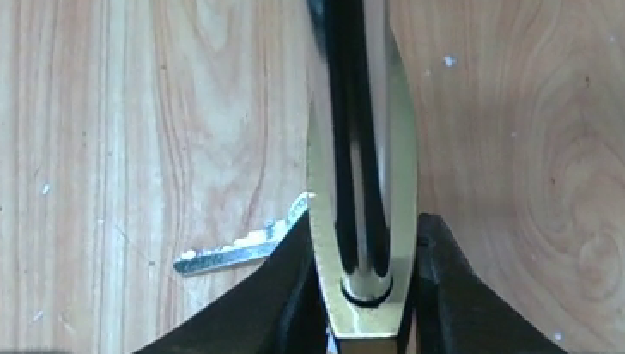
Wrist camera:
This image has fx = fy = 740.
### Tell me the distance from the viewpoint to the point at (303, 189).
17.7 centimetres

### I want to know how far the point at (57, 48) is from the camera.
19.8 centimetres

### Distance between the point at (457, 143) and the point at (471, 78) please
1.7 centimetres

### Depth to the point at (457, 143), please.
17.5 centimetres

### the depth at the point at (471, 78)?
17.9 centimetres

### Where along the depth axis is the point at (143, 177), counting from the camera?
18.4 centimetres

